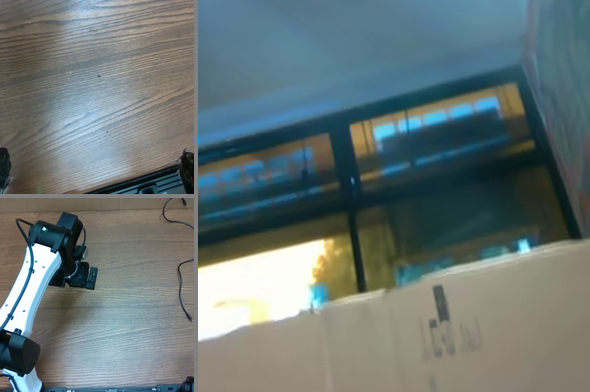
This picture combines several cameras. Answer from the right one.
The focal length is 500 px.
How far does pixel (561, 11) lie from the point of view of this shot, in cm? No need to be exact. It's roughly 193cm from the lens.
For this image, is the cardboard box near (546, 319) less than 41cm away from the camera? Nope
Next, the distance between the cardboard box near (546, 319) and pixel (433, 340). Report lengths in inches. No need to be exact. ~8in
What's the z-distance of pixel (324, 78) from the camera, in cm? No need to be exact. About 295cm from the camera.
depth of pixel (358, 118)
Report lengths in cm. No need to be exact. Somewhere near 330cm.
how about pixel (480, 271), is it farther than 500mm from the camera Yep
